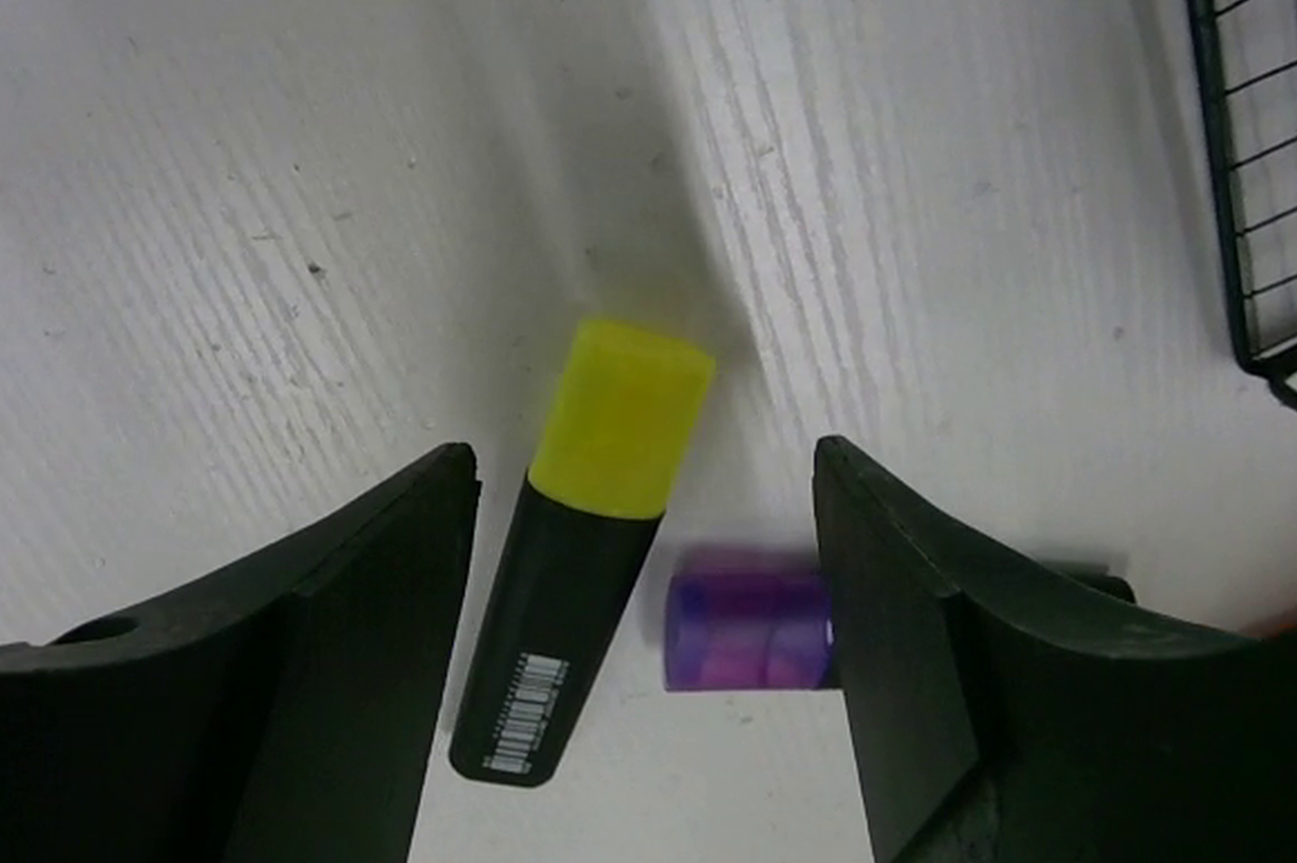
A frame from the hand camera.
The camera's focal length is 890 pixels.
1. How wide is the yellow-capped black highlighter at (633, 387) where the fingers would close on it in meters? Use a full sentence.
The real width of the yellow-capped black highlighter at (633, 387) is roughly 0.026 m.
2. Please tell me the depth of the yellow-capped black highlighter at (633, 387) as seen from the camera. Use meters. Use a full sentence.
The camera sees the yellow-capped black highlighter at (633, 387) at a depth of 0.154 m.
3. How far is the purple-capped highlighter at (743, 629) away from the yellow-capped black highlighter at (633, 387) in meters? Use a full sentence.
The Euclidean distance from the purple-capped highlighter at (743, 629) to the yellow-capped black highlighter at (633, 387) measures 0.058 m.
